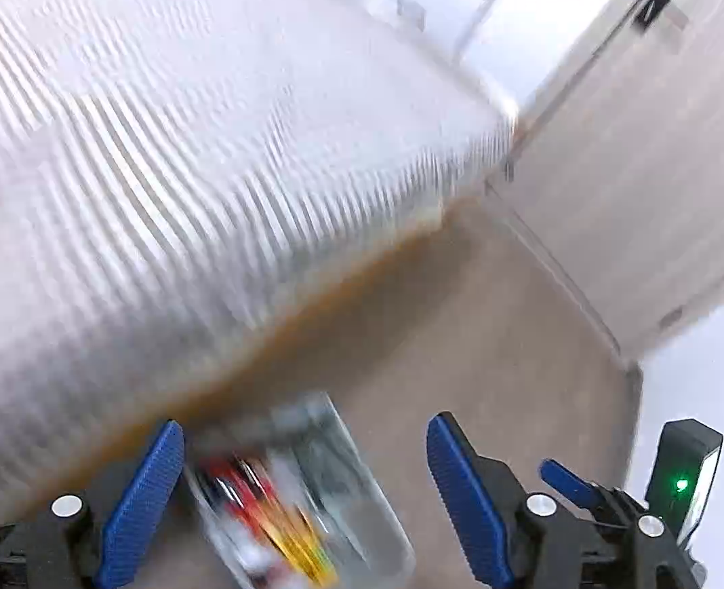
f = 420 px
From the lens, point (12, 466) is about 12.9 cm away.
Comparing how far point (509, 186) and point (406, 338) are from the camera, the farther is point (509, 186).
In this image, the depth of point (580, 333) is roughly 134.3 cm.
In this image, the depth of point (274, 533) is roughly 49.2 cm.
